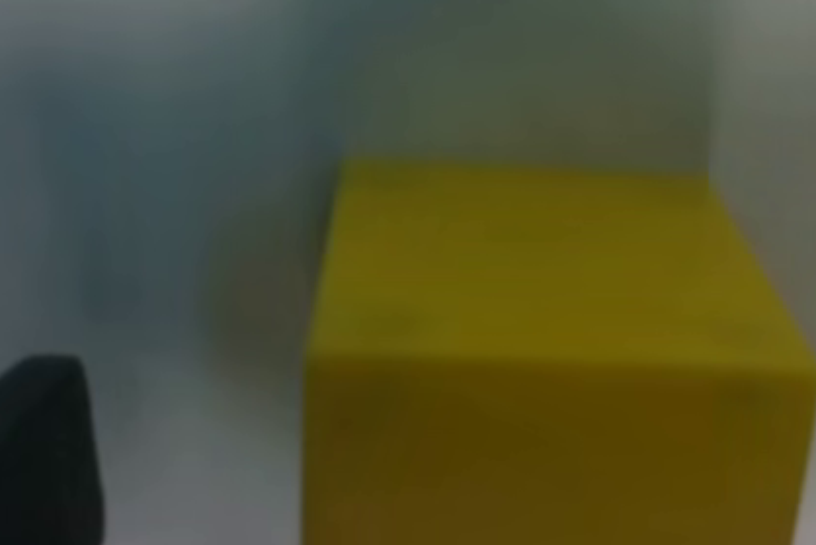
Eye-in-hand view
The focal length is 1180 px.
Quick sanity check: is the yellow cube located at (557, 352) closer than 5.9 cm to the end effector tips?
yes
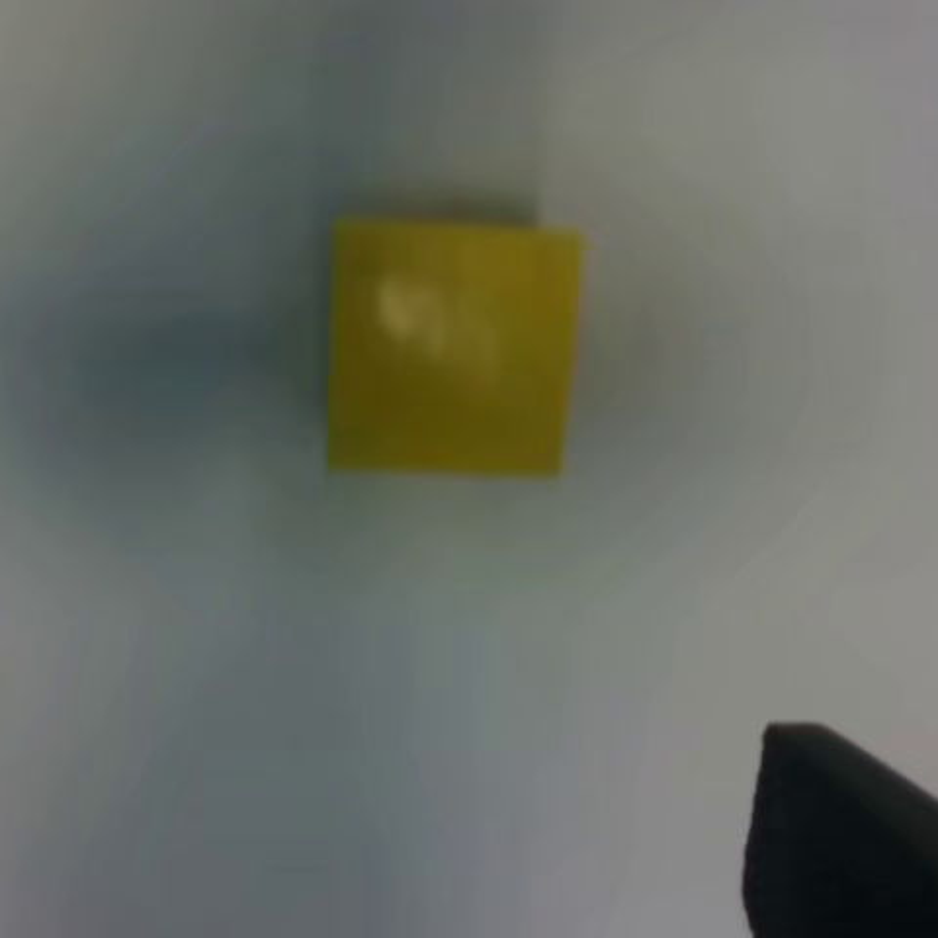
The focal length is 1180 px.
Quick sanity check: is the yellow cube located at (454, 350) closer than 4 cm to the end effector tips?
no
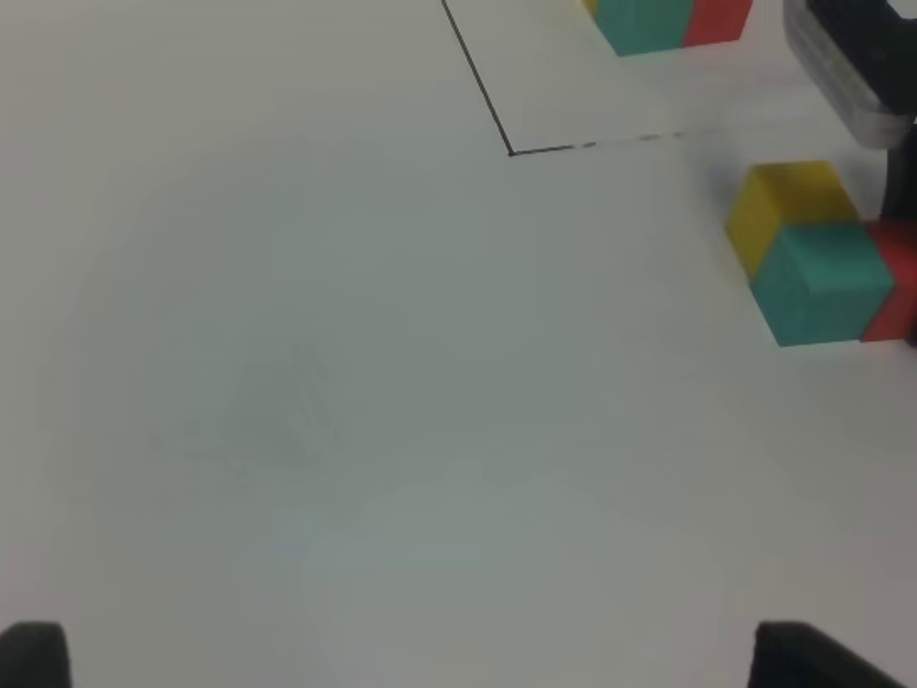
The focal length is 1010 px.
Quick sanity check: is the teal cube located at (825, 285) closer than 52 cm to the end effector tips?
yes
